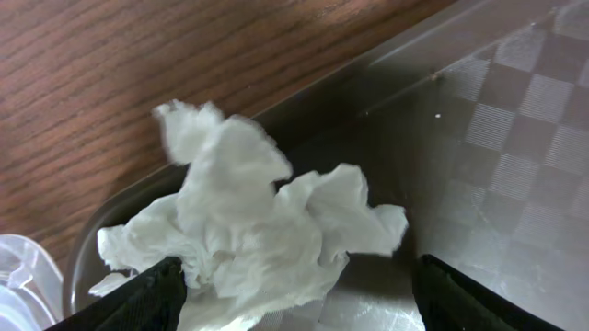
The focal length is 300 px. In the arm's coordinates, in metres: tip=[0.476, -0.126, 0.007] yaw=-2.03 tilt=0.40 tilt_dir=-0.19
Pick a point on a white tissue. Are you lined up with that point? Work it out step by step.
White tissue: at (260, 242)
Spot straight below the gripper: (293, 271)
Gap right in the picture ≈ -0.009 m
Gap up in the picture ≈ 0.011 m
Picture right, in the arm's axes = (cos(yaw), sin(yaw)) = (cos(-2.03), sin(-2.03)) = (-0.443, -0.896)
Picture up, in the arm's axes = (-sin(yaw), cos(yaw)) = (0.896, -0.443)
Move = gap right · picture right + gap up · picture up = -0.009 · (-0.443, -0.896) + 0.011 · (0.896, -0.443) = (0.014, 0.003) m
Goal = tip + move = (0.476, -0.126) + (0.014, 0.003) = (0.490, -0.123) m
Distance to move = √(0.014² + 0.003²) = 0.014 m
Lined up (within 0.02 m)? 0.014 < 0.02, so yes
